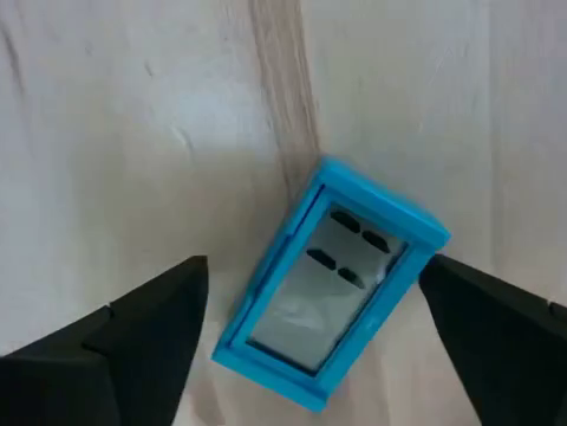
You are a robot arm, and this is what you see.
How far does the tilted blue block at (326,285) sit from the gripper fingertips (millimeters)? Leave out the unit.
13
